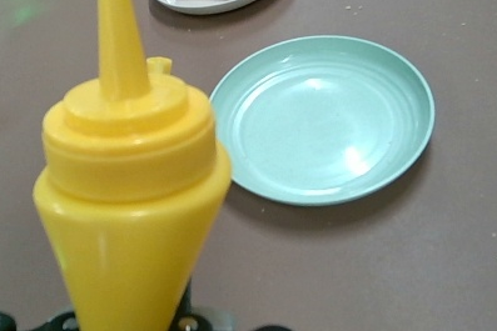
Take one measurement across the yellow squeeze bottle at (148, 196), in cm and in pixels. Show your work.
True size ≈ 3.6 cm
Edge pixels: (46, 163), (213, 218)
Apparent size = √((213 - 46)² + (218 - 163)²) = 176 px
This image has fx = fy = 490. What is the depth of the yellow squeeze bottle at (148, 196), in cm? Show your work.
Distance = focal length × true size / apparent size = 490 × 3.6 / 176 = 10.0 cm
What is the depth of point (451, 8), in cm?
51.2
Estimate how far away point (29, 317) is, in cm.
39.4
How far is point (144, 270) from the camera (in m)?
0.101
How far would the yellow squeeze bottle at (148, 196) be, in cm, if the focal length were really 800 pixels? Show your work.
Distance = focal length × true size / apparent size = 800 × 3.6 / 176 = 16.4 cm
